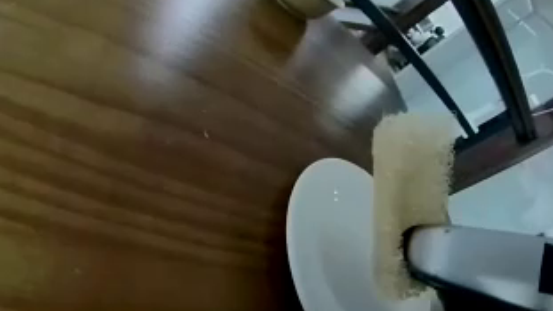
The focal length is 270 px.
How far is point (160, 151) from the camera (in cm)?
11.7
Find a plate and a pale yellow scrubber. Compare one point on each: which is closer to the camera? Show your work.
Plate: pixel (331, 201), depth ≈ 19.3 cm
Pale yellow scrubber: pixel (409, 144), depth ≈ 11.4 cm
Depths: 11.4 < 19.3
Closer to the camera: pale yellow scrubber
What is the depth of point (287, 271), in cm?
14.1
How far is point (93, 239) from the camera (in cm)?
8.3
